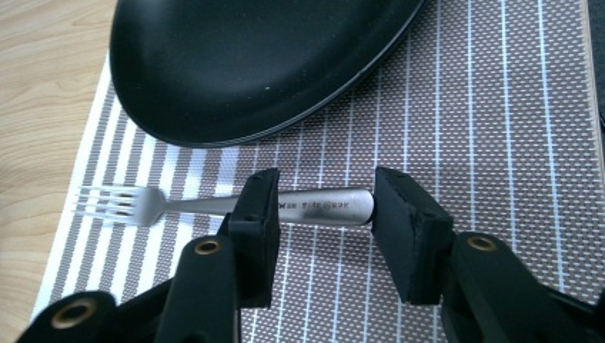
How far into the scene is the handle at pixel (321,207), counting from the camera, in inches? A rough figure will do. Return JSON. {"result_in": 4}
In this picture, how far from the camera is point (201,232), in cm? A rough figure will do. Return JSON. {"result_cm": 17}
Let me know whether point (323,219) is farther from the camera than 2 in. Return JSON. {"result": true}
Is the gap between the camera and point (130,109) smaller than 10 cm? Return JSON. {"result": false}
